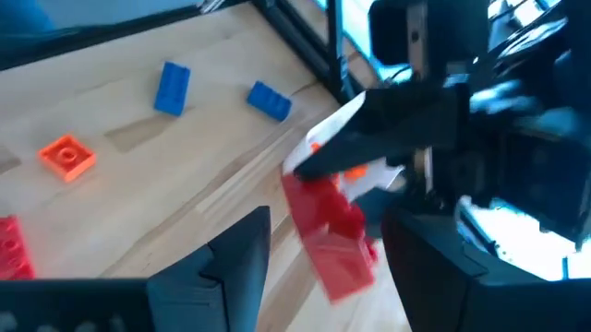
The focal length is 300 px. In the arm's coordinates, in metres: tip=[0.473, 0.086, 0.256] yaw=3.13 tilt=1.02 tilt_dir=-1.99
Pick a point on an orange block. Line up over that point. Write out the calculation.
Orange block: pixel (66, 156)
Where the gripper would land: (171, 298)
Error right in the image ≈ -0.125 m
Error up in the image ≈ 0.113 m
Image right, in the arm's axes = (cos(yaw), sin(yaw)) = (cos(3.13), sin(3.13)) = (-1.000, 0.012)
Image up, in the arm's axes = (-sin(yaw), cos(yaw)) = (-0.012, -1.000)
Move = error right × image right + error up × image up = -0.125 × (-1.000, 0.012) + 0.113 × (-0.012, -1.000) = (0.124, -0.115) m
Target = tip + move = (0.473, 0.086) + (0.124, -0.115) = (0.597, -0.029) m
Distance to move = √(0.124² + (-0.115)²) = 0.169 m
Lined up before moving (within 0.02 m)? 0.169 ≥ 0.02, so no
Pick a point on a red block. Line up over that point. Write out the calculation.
Red block: pixel (329, 220)
Where the gripper would land: (171, 298)
Error right in the image ≈ 0.020 m
Error up in the image ≈ 0.011 m
Image right, in the arm's axes = (cos(yaw), sin(yaw)) = (cos(3.13), sin(3.13)) = (-1.000, 0.012)
Image up, in the arm's axes = (-sin(yaw), cos(yaw)) = (-0.012, -1.000)
Move = error right × image right + error up × image up = 0.020 × (-1.000, 0.012) + 0.011 × (-0.012, -1.000) = (-0.020, -0.011) m
Target = tip + move = (0.473, 0.086) + (-0.020, -0.011) = (0.453, 0.075) m
Distance to move = √((-0.020)² + (-0.011)²) = 0.023 m
Lined up before moving (within 0.02 m)? 0.023 ≥ 0.02, so no
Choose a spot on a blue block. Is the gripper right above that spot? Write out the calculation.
Blue block: pixel (265, 100)
Where the gripper would land: (171, 298)
Error right in the image ≈ 0.069 m
Error up in the image ≈ 0.274 m
Image right, in the arm's axes = (cos(yaw), sin(yaw)) = (cos(3.13), sin(3.13)) = (-1.000, 0.012)
Image up, in the arm's axes = (-sin(yaw), cos(yaw)) = (-0.012, -1.000)
Move = error right × image right + error up × image up = 0.069 × (-1.000, 0.012) + 0.274 × (-0.012, -1.000) = (-0.072, -0.273) m
Target = tip + move = (0.473, 0.086) + (-0.072, -0.273) = (0.401, -0.187) m
Distance to move = √((-0.072)² + (-0.273)²) = 0.282 m
Lined up (within 0.02 m)? 0.282 ≥ 0.02, so no
